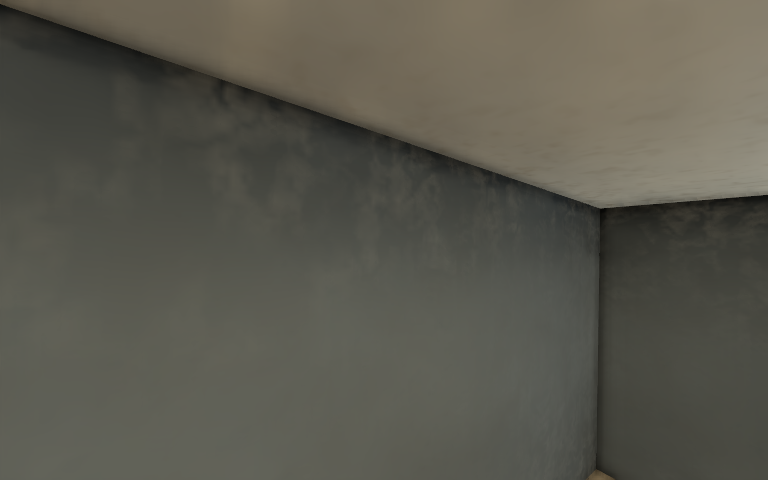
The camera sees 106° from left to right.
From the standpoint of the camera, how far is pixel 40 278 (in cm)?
20.4

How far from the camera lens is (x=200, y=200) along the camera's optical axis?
0.26 m

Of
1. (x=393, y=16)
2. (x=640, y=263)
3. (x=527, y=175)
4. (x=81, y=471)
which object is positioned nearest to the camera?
(x=393, y=16)

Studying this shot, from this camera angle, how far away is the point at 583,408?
2.402 ft

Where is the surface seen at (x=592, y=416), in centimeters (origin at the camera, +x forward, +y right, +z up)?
(76.5, 54.8, -46.4)

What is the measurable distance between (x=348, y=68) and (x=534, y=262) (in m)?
0.53

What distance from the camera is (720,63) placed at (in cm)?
21.8

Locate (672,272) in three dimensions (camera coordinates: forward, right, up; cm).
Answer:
(68.3, 67.7, -7.6)

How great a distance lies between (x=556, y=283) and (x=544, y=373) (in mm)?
195

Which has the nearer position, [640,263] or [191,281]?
[191,281]

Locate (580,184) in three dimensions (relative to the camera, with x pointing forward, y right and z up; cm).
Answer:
(57.2, 38.6, 10.9)

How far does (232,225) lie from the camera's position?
0.28 meters

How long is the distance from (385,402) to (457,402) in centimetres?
14.6

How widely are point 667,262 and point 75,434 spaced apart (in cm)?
102.2

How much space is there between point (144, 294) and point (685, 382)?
1.00 meters

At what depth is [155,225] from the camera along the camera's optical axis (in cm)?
24.2

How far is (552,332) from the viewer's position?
64.1 cm

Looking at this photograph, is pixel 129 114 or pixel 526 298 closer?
pixel 129 114

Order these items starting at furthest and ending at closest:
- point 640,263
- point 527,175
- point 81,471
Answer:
1. point 640,263
2. point 527,175
3. point 81,471

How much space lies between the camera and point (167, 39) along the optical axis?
8.70 inches

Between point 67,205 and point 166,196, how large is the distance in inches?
2.32

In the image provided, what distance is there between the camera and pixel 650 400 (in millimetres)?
699

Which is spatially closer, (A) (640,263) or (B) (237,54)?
(B) (237,54)
